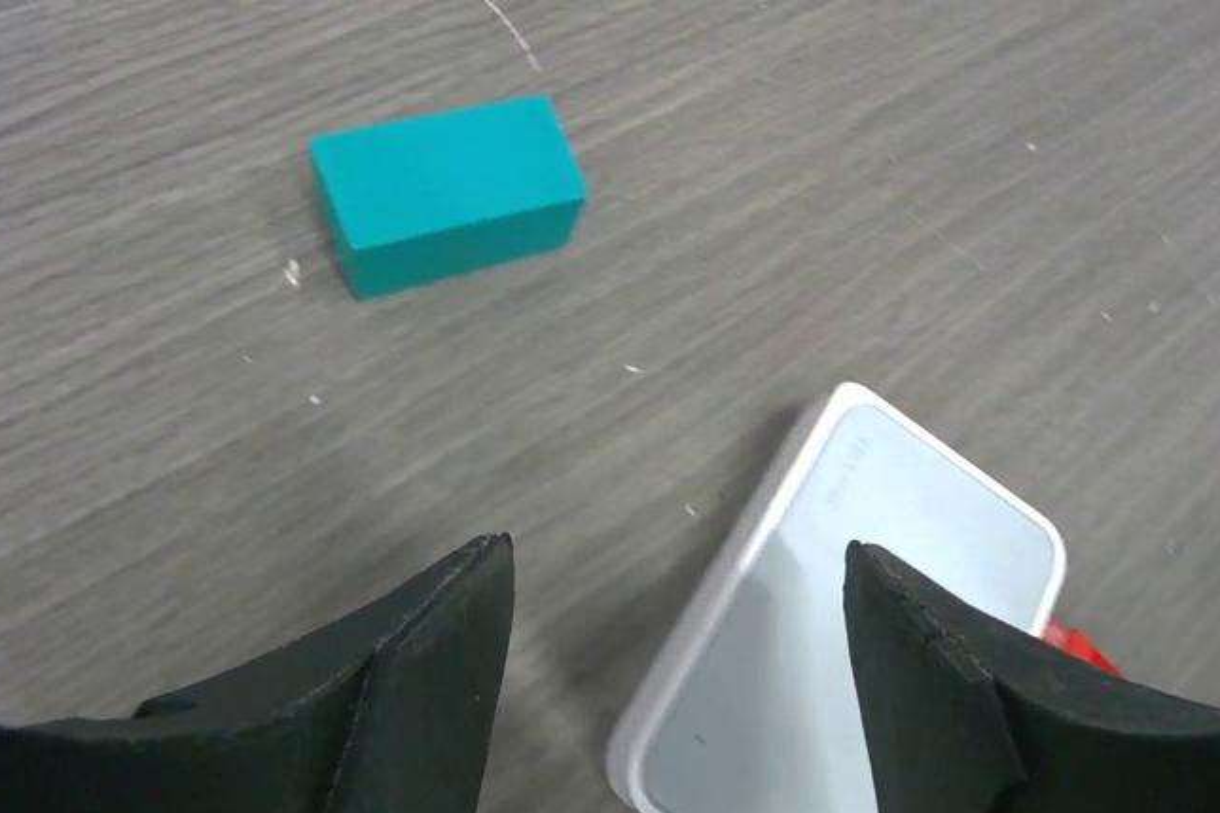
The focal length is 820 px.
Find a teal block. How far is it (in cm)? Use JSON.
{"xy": [444, 190], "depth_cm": 16.3}
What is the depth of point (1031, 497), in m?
0.225
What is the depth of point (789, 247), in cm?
21.6
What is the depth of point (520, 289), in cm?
18.9
